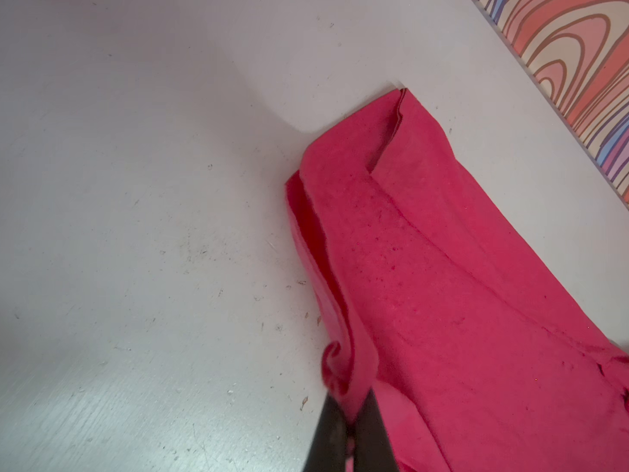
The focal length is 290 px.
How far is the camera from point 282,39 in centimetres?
26.2

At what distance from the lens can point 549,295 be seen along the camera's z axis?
32.7cm

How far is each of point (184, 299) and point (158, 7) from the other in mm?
207

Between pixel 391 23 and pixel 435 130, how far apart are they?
4.72 inches

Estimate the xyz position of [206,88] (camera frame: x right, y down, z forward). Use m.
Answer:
(-0.084, -0.110, 0.239)

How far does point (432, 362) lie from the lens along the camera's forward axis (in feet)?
0.905

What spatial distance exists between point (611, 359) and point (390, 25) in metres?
0.500

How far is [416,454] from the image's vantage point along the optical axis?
10.36 inches

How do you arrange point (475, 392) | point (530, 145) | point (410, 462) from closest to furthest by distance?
point (410, 462) → point (475, 392) → point (530, 145)

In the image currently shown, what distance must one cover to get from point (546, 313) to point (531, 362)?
0.190ft

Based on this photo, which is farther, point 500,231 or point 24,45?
point 500,231

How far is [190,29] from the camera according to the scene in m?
0.239

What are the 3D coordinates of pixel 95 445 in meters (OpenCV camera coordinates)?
(-0.139, 0.126, 0.206)

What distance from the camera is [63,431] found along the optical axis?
20.1cm

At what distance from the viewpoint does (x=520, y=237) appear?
1.044 ft

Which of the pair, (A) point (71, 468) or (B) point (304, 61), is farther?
(B) point (304, 61)

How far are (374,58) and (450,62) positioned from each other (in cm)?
10.8

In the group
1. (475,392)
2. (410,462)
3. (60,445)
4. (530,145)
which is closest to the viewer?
(60,445)

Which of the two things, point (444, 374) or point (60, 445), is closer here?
point (60, 445)

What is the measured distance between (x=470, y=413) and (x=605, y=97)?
449mm

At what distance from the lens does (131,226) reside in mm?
218

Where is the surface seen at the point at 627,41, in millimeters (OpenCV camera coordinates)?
(389, -226, 312)

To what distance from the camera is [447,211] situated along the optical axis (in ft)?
0.921
